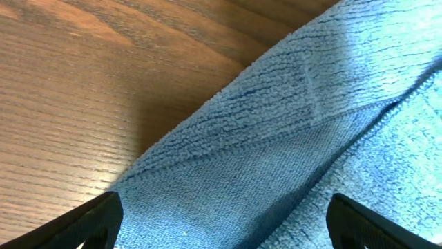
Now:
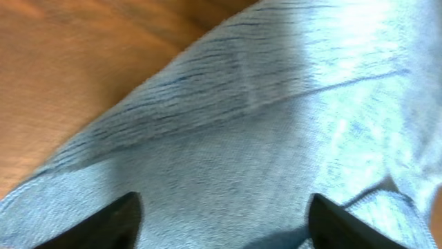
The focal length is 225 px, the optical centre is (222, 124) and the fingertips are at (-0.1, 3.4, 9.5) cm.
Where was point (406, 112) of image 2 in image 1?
out of view
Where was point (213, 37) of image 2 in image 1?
[278, 51]
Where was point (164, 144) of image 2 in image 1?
[230, 155]
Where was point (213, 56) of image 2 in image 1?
[278, 69]
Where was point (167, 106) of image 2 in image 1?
[237, 118]
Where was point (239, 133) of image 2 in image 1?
[301, 145]
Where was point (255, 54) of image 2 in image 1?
[320, 66]
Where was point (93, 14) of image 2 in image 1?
[171, 39]
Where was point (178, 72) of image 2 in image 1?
[244, 86]
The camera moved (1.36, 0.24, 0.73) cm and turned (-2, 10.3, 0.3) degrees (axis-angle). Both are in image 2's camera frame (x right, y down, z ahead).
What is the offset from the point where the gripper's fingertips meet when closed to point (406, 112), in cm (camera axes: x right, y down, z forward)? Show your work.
Same point in image 1: out of view, so can't triangulate
Depth by eye ≈ 19.8 cm
Right of the camera ≈ 16.4 cm
Down from the camera ≈ -1.1 cm
Offset = (right, down, depth) - fingertips = (16.4, -1.1, 19.8) - (-0.1, 3.4, 9.5) = (16.5, -4.5, 10.3) cm
Would closing now pinch that exact spot? no
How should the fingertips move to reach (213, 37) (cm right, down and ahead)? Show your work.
Same point in image 1: (278, 51)
Lens distortion: small
With the camera's turn undone = (278, 51) rotated by (2, -10.3, -0.3) degrees = (236, 44)
Shift in x = 236 - 213 = 23 px
Pixels from centre = 236 - 222 = 14 px
Depth = (focal length * move right - pixels from centre * move ahead) / shift = (225 * 1.36 - 14 * 0.73) / 23 = (306 - 10.22) / 23 = 295.78 / 23 = 12.9 cm
Right of the camera = (x - centre x) * depth / focal length = (213 - 222) * 12.9 / 225 = -0.5 cm
Down from the camera = (y - centre y) * depth / focal length = (37 - 124) * 12.9 / 225 = -5.0 cm
Offset = (right, down, depth) - fingertips = (-0.5, -5.0, 12.9) - (-0.1, 3.4, 9.5) = (-0.4, -8.4, 3.4) cm
Would closing now pinch that exact spot? no
